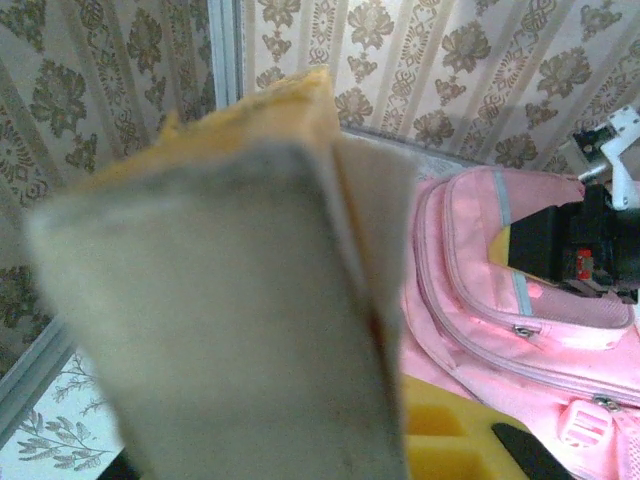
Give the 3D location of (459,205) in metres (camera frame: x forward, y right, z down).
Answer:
(0.417, 0.146, -0.038)

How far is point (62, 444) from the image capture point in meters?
0.320

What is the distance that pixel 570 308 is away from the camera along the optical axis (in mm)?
322

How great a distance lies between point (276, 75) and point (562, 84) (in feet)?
1.445

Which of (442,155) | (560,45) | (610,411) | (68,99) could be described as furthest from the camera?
(442,155)

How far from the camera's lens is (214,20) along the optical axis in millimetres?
580

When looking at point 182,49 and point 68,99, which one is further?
point 182,49

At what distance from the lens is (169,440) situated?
51 mm

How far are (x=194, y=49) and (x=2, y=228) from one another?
0.360 meters

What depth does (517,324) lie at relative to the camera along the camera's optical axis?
0.320 m

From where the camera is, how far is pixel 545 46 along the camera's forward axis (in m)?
0.525

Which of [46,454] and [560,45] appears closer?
[46,454]

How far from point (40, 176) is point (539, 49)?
0.623 m

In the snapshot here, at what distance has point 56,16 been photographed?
0.337 metres

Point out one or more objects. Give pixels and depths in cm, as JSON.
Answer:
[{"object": "pink buckle", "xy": [582, 425], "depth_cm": 30.7}]

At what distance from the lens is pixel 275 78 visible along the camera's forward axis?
667 mm

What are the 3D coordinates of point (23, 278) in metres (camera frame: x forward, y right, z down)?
(0.381, -0.297, 0.037)

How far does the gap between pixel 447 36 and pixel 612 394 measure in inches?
18.96
